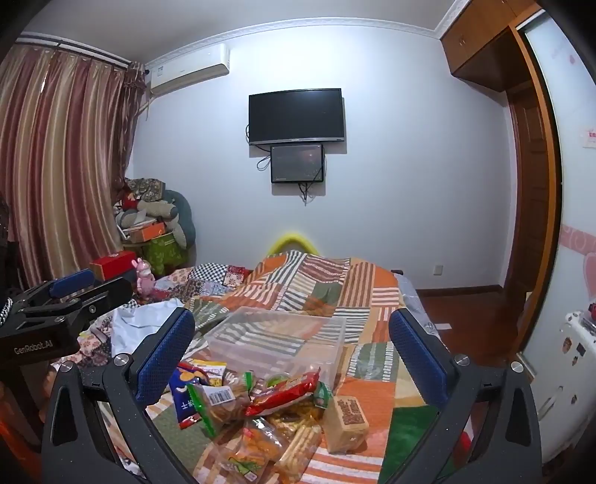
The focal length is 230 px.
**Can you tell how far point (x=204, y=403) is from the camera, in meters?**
~0.23 m.

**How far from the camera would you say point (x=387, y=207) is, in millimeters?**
~1666 mm.

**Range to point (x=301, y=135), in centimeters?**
~157 cm.

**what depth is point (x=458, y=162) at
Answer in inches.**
~57 in.

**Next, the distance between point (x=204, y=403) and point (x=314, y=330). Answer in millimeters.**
~315 mm.

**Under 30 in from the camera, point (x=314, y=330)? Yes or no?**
Yes.

